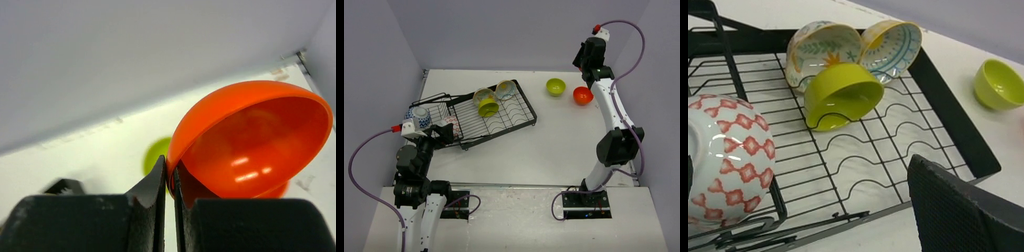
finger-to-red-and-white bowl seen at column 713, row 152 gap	4.7 inches
